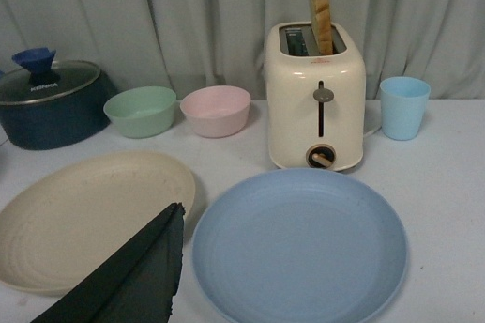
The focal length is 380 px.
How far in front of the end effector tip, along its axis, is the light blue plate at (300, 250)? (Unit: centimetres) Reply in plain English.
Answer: About 20.5 cm along the axis.
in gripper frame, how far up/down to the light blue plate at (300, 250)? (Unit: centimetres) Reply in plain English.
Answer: You'd move 25.5 cm down.
